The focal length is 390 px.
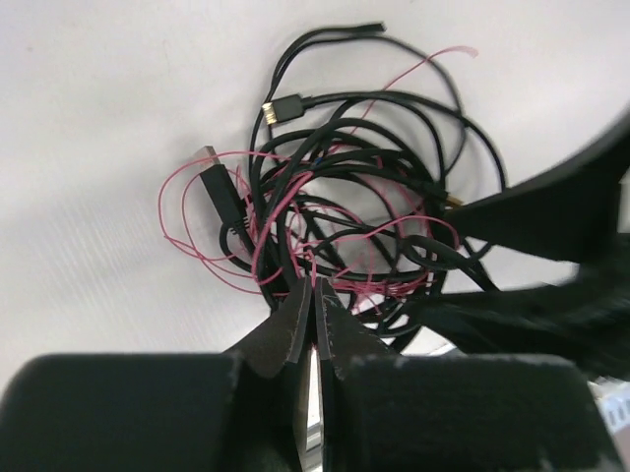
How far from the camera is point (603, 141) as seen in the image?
17.6 centimetres

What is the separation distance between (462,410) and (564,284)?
0.458 ft

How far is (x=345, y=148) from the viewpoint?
10.60 inches

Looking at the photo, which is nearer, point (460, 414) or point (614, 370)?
point (460, 414)

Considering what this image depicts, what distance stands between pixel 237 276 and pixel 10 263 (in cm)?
14.0

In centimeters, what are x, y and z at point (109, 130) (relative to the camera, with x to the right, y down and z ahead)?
(-13.2, -7.1, 24.4)

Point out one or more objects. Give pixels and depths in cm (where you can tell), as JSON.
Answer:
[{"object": "cables", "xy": [354, 206]}, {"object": "gold-tipped plug", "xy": [279, 109], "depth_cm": 24.7}]

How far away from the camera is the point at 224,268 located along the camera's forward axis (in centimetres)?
26.9

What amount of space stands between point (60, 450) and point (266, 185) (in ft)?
0.728

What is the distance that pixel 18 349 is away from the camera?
0.801ft

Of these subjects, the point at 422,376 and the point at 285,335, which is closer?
the point at 422,376

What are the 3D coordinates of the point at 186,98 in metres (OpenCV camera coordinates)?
(-0.086, -0.094, 0.252)

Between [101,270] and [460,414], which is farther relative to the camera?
[101,270]

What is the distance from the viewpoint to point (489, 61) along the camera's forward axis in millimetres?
300

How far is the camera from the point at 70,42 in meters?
0.234

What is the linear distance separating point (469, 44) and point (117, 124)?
261mm

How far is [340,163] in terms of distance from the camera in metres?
0.257

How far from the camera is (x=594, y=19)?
0.317 meters
